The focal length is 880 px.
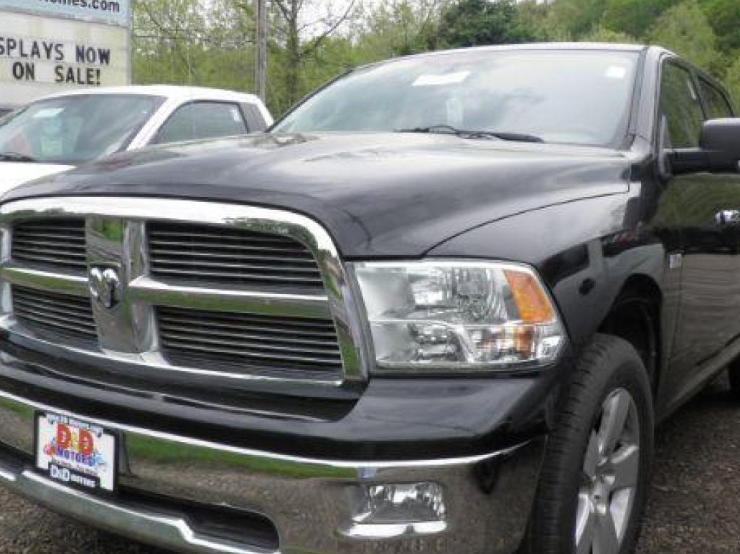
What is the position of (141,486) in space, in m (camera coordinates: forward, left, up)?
(1.98, 0.52, -0.47)

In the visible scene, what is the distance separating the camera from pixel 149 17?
1046 inches

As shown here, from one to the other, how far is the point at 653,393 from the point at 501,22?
18.6 m

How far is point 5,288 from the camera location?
2535 mm

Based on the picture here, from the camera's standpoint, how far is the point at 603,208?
7.71 ft

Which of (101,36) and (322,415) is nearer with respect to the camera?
(322,415)

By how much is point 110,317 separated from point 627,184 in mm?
1485

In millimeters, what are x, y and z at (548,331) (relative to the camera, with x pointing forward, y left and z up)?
(1918, -390, -120)

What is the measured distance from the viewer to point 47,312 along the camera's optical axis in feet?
7.85

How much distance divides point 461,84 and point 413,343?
168 cm

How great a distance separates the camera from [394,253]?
185cm

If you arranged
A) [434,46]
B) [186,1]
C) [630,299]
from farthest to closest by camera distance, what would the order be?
[186,1] > [434,46] > [630,299]

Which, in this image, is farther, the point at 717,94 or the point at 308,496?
the point at 717,94

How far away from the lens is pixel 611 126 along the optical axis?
9.47ft

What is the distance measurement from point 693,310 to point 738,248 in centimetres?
64

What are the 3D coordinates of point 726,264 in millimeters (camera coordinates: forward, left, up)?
(3313, -1347, 48)

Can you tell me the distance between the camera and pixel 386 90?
3.44m

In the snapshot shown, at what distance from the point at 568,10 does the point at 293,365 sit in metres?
55.8

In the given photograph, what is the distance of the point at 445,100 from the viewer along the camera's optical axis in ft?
10.5

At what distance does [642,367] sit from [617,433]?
19 cm

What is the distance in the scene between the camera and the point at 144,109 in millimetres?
4828

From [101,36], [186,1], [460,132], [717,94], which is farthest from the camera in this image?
[186,1]

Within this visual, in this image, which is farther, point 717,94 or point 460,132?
point 717,94
